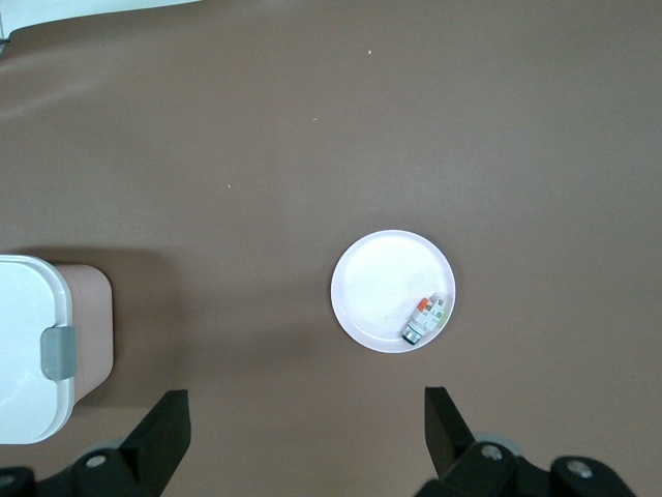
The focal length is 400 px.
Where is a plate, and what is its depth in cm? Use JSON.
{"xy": [391, 268], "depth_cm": 60.9}
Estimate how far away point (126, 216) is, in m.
0.635
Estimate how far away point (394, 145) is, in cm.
60.3
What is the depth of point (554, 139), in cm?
58.8
